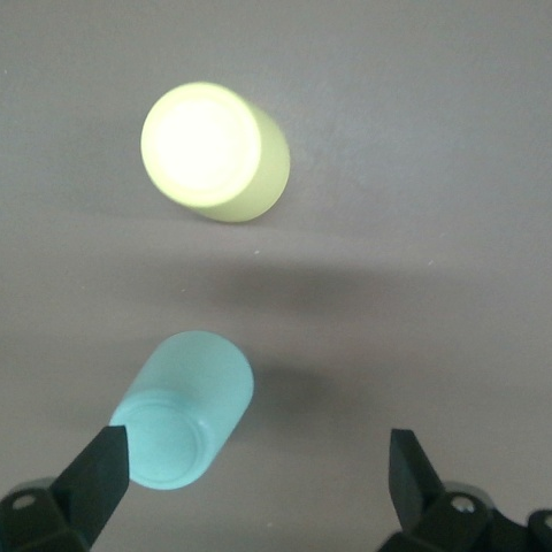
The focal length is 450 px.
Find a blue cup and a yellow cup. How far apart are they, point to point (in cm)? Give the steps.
Blue cup: at (186, 401), depth ≈ 22.5 cm
Yellow cup: at (214, 152), depth ≈ 20.4 cm
Offset across the image ≈ 12.2 cm
Depth offset = 22.5 - 20.4 = 2.1 cm
Distance = √(offset across the image² + depth offset²) = √(12.2² + 2.1²) = 12.4 cm
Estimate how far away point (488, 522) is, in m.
0.099
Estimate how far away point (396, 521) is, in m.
0.317
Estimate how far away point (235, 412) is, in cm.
26.5
